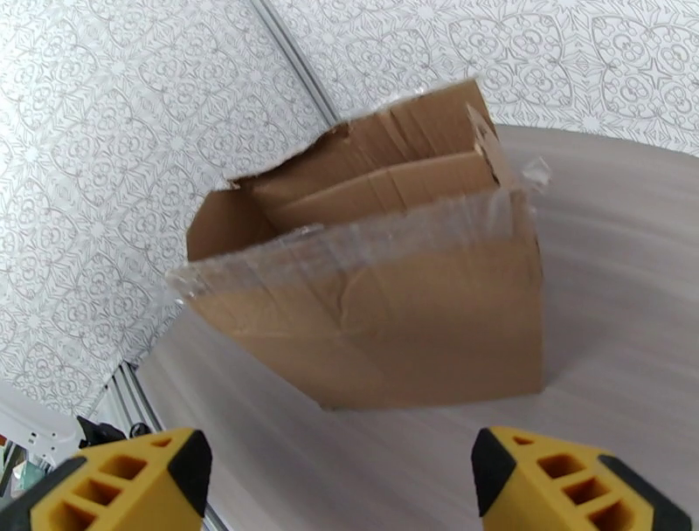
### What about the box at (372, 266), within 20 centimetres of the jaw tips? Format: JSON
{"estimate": true}

